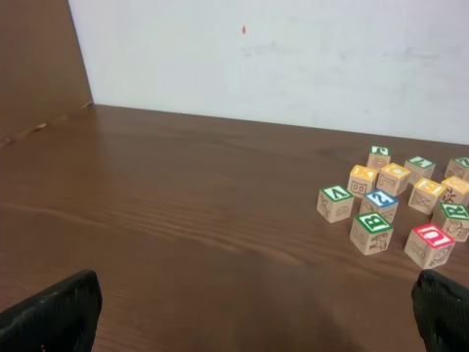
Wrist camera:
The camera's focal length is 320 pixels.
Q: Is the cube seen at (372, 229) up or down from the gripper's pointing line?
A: In gripper coordinates, the vertical direction toward the cube seen at (372, 229) is down.
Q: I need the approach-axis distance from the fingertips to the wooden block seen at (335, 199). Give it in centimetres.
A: I'd say 24.1 cm.
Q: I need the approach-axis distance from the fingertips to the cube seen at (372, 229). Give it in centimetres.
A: I'd say 19.3 cm.
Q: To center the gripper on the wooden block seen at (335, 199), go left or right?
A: Confirmed: right.
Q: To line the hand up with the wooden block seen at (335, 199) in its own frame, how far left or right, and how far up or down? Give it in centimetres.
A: Move the gripper 9.2 cm to the right and 11.0 cm down.
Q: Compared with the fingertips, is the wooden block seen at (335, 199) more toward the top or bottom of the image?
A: The wooden block seen at (335, 199) is closer to the top edge than the fingertips.
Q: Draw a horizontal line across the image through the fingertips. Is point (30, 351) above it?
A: No.
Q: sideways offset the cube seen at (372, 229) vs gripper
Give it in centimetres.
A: From here, 11.9 cm to the right.
